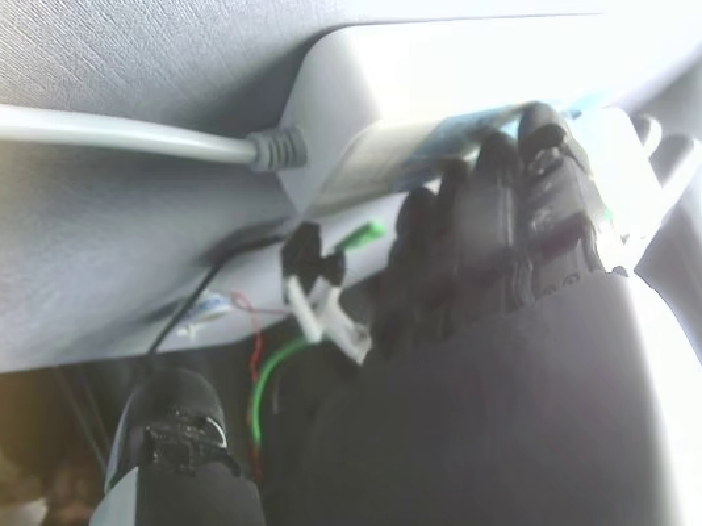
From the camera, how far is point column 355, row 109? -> ~11.5 cm
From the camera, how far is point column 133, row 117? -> ~11.7 cm
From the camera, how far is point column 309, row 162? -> ~13.8 cm
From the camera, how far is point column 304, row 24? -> ~11.3 cm
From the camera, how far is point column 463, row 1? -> ~13.4 cm
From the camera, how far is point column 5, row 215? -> ~13.5 cm
